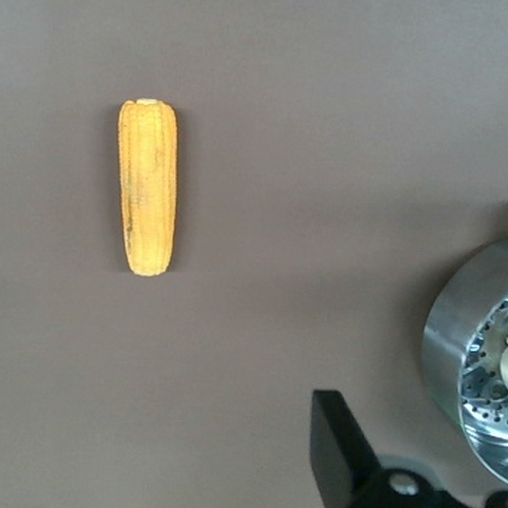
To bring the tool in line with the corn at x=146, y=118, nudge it left.
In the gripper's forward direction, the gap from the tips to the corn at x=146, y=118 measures 31.4 cm.
